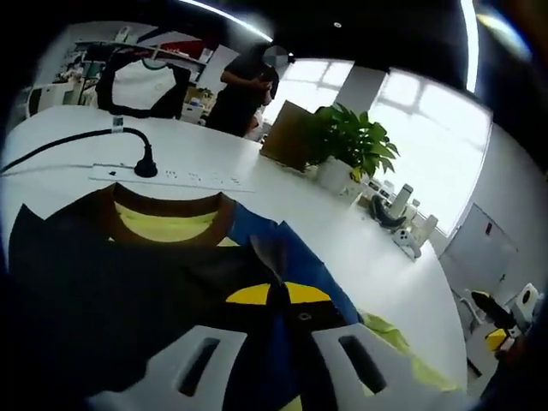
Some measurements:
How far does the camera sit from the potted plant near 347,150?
641 mm
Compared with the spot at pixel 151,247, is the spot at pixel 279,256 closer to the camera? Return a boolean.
false
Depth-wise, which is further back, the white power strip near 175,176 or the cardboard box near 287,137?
the cardboard box
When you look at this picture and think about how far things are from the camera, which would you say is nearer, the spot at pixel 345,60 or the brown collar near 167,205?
the brown collar near 167,205
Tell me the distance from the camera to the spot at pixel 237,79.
1112 mm
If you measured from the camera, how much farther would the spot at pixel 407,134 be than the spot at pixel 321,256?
1507 mm
